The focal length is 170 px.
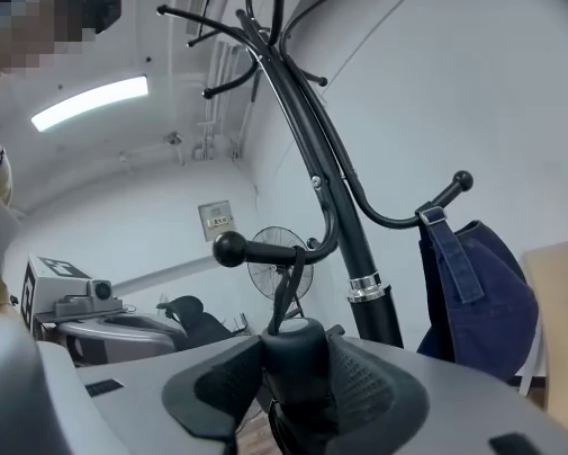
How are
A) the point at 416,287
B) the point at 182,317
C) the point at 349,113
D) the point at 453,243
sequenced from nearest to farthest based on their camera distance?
the point at 453,243 < the point at 182,317 < the point at 416,287 < the point at 349,113

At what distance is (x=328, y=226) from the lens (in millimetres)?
166

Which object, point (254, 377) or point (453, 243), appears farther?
point (453, 243)

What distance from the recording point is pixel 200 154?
105.31 inches

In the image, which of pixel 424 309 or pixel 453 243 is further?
pixel 424 309

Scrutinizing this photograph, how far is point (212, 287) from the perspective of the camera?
7.401ft

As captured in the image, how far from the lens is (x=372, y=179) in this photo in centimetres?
101.2

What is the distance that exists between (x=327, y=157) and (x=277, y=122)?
6.741 ft

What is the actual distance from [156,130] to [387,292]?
2.94 meters

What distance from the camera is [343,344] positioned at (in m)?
0.08

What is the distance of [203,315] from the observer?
2.994 ft

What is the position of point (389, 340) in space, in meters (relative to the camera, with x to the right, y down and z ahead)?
(0.115, 0.120, 0.141)

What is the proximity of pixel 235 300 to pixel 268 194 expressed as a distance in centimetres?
160.6

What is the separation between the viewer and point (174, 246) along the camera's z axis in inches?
86.90

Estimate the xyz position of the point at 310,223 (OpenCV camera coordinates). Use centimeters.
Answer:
(27.1, -4.2, 170.8)

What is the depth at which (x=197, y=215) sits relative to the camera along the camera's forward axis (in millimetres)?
2463

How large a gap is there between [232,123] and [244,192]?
109.6cm

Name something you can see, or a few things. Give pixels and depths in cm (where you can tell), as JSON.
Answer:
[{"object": "ball-tipped hook", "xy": [231, 249], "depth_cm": 10.0}, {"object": "black coat stand", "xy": [350, 243], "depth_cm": 17.2}, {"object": "blue bag", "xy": [478, 282]}, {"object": "folded black umbrella", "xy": [292, 396], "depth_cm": 8.4}]
